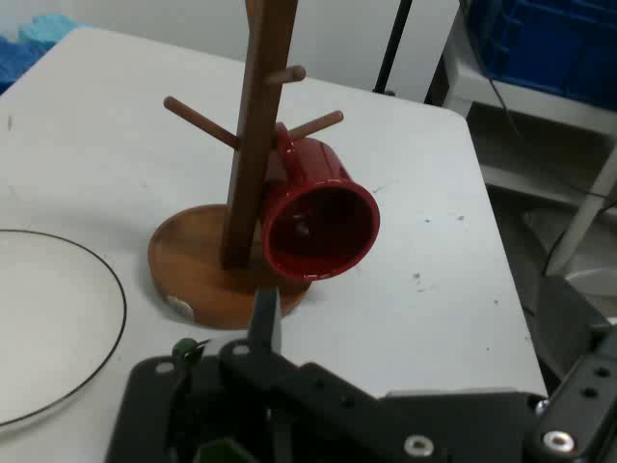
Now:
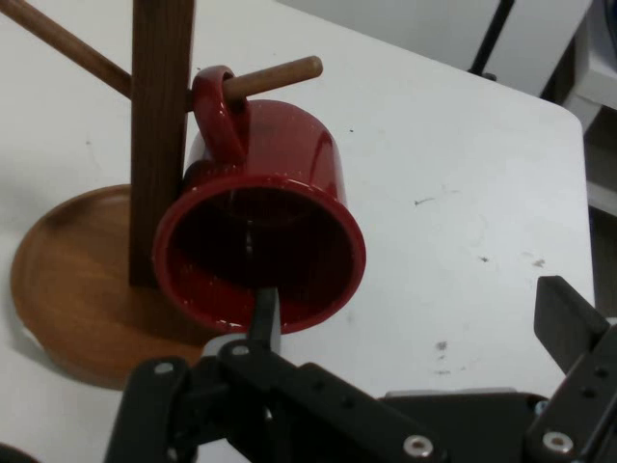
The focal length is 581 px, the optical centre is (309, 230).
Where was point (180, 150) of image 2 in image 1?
[263, 176]
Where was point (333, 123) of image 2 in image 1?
hidden
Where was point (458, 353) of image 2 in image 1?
[427, 279]
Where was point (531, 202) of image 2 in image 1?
[446, 180]
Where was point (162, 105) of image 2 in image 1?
[258, 150]
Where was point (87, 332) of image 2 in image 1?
[211, 298]
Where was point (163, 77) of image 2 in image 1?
[260, 134]
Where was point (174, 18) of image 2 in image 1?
[270, 103]
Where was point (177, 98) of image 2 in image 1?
[266, 145]
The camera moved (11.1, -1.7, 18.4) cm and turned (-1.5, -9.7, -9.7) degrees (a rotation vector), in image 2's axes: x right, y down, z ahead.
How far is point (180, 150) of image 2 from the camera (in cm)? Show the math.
Match in image 1: (263, 176)
Lens distortion: small
Without the rotation = (263, 176) rotated by (1.5, 9.7, 9.7) degrees = (372, 162)
Parallax in x = 372 - 180 = 192 px
Pixels from centre = 372 - 309 = 63 px
Depth = (focal length × move right - pixels from centre × move ahead) / parallax = (581 × 11.1 - 63 × 18.4) / 192 = (6449.1 - 1159.2) / 192 = 5289.9 / 192 = 27.6 cm
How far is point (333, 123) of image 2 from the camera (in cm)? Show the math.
Match in image 1: hidden, so can't triangulate
Depth ≈ 53.8 cm
